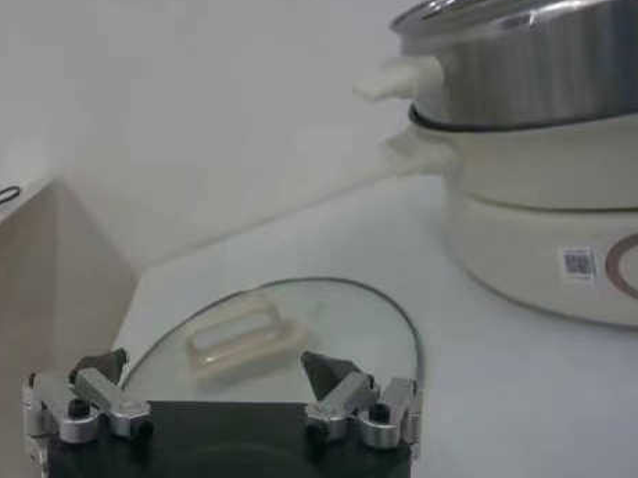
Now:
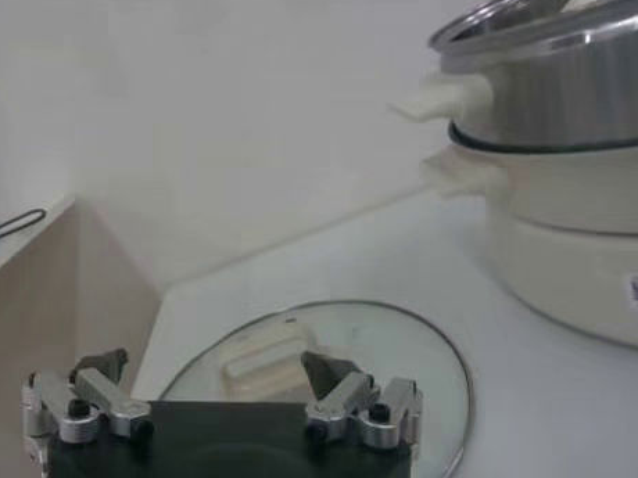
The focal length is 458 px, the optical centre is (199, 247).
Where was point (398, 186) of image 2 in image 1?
[371, 169]
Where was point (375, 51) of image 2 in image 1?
[349, 35]
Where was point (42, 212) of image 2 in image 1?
[17, 189]
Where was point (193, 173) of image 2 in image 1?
[170, 154]
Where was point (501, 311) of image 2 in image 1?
[456, 286]
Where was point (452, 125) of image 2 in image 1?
[412, 107]
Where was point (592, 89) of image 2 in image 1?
[531, 71]
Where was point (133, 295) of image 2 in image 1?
[111, 275]
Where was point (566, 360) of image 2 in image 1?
[509, 331]
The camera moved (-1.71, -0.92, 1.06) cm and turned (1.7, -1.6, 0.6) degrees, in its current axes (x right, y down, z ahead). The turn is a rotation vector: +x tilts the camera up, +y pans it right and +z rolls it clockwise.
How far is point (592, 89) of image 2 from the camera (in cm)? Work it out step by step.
Same point in image 1: (531, 71)
Lens distortion: small
With the camera's turn undone = (531, 71) rotated by (-1.7, 1.6, -0.6) degrees = (545, 79)
Disparity in x = 545 - 592 = -47 px
Pixels from centre = 545 - 199 = 346 px
Depth = (focal length * move right - pixels from centre * move ahead) / disparity = (458 * (-1.71) - 346 * 1.06) / (-47) = (-783.18 - 366.76) / (-47) = -1149.94 / (-47) = 24.5 cm
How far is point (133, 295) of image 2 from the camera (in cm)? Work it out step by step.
Same point in image 1: (111, 275)
Lens distortion: small
With the camera's turn undone = (111, 275) rotated by (-1.7, 1.6, -0.6) degrees = (124, 289)
Disparity in x = 124 - 133 = -9 px, too small to triangulate
Depth ~ 75.9 cm
